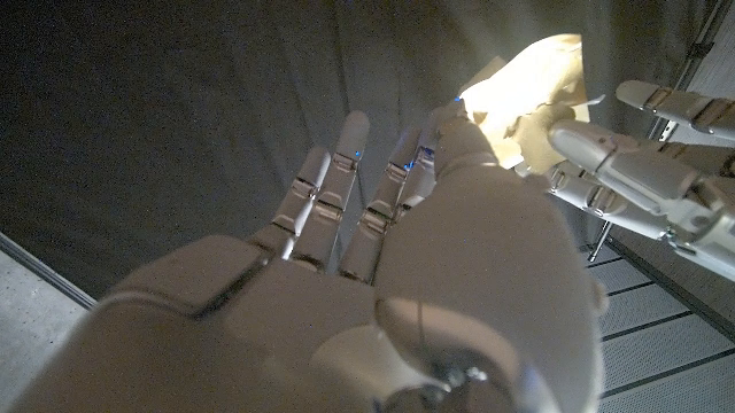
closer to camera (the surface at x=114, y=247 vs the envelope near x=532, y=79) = the envelope near x=532, y=79
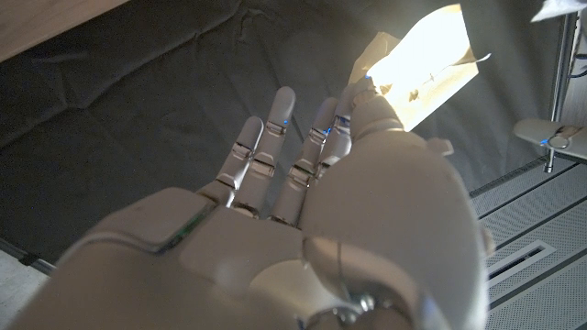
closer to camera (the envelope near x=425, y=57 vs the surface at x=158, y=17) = the envelope near x=425, y=57
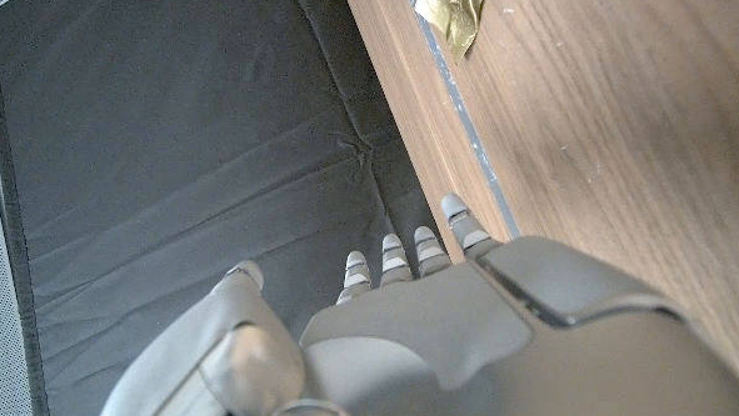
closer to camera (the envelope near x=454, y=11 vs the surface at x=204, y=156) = the envelope near x=454, y=11
